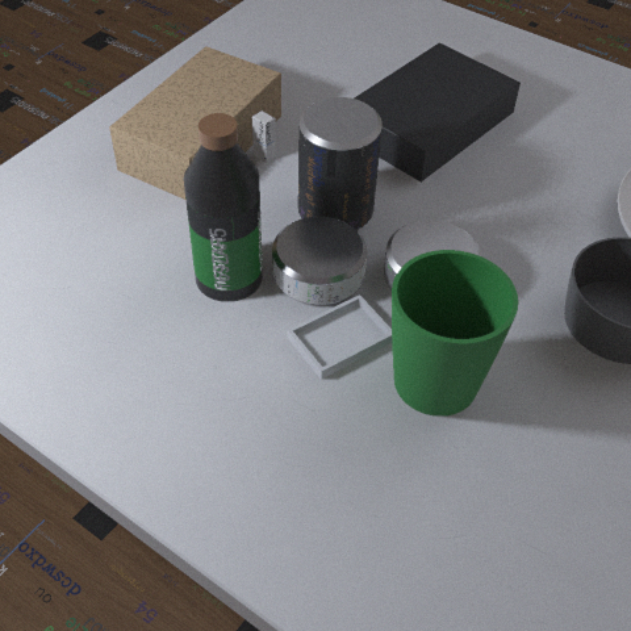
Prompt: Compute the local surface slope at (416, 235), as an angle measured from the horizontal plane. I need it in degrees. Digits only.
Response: 0

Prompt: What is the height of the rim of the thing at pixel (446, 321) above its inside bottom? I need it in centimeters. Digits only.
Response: 10.5

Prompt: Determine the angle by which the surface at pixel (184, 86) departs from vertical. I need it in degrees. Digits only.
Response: 90

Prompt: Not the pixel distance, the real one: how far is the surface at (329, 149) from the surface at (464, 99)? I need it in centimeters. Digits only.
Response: 22.9

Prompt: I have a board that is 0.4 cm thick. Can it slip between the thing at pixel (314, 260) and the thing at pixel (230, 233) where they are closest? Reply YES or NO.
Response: YES

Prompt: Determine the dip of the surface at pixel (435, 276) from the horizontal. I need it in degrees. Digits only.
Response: 85

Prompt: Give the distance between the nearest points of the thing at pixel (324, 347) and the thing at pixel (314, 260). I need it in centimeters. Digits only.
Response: 0.7

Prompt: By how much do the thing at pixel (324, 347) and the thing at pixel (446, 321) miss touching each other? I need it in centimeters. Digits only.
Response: 1.7

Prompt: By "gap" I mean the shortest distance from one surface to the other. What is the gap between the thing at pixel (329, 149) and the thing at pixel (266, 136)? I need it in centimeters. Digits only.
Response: 6.2

